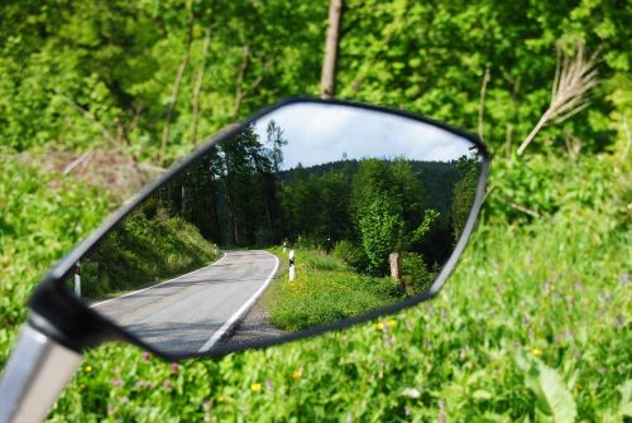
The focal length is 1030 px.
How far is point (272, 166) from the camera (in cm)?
37.8
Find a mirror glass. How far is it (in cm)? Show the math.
Position in the image: (287, 227)
Edges: (86, 299), (480, 159)
Size in the image = sqrt((480 - 86)**2 + (299 - 159)**2) = 418 px
True size ~ 15.5 cm
Depth = focal length * true size / size in the image = 1030 * 15.5 / 418 = 38.2 cm
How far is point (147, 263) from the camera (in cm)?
35.6
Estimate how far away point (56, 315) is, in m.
0.249
